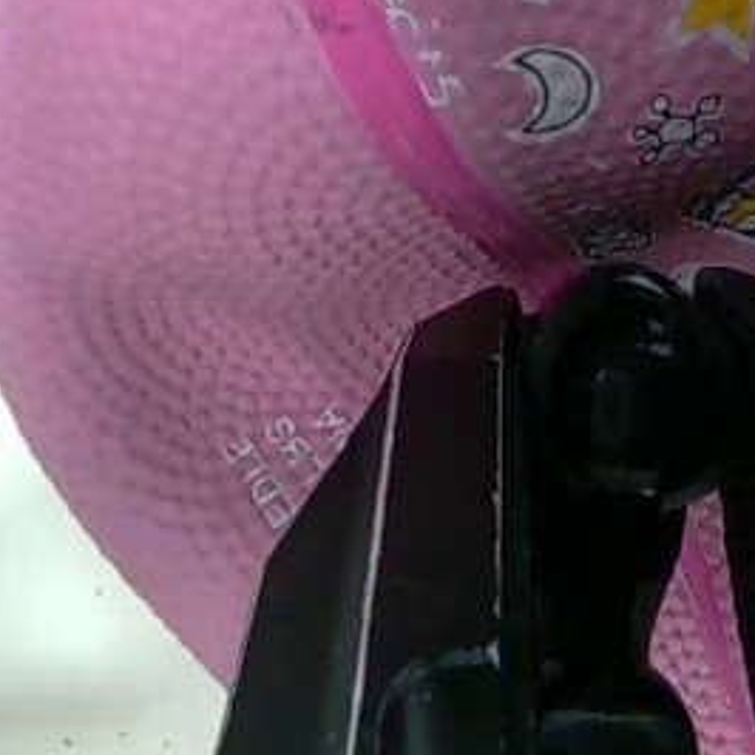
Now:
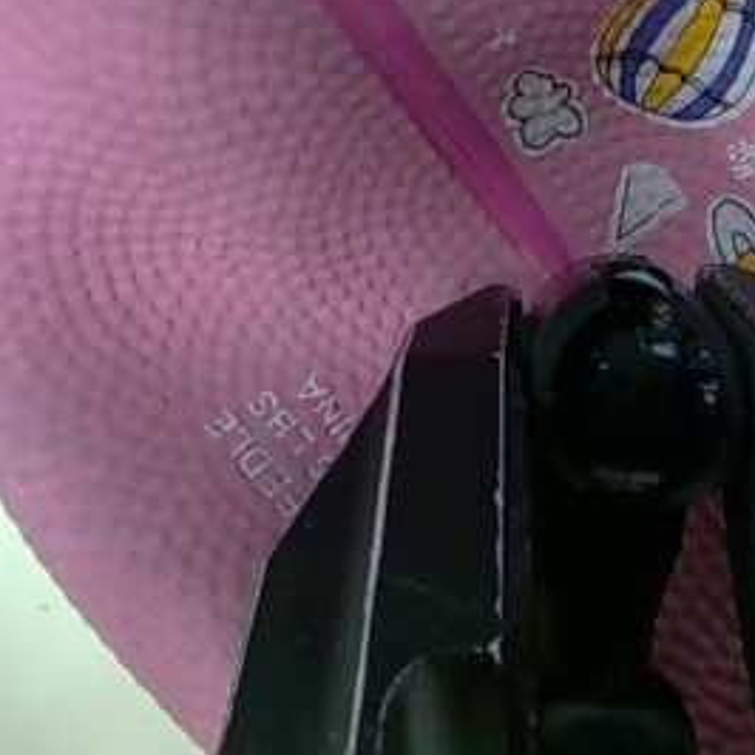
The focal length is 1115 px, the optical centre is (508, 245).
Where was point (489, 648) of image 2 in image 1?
on the gripper
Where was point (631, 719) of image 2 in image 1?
on the gripper
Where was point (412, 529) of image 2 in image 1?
on the gripper
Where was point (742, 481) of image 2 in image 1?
on the gripper
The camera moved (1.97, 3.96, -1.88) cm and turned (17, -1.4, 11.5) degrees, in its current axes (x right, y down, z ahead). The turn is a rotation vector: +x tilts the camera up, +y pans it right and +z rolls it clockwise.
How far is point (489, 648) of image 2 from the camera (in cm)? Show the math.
Same point in image 1: it moves with the camera, so can't triangulate
Depth by eye ≈ 5.8 cm
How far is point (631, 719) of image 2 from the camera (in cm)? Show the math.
Same point in image 1: it moves with the camera, so can't triangulate
Depth by eye ≈ 8.1 cm
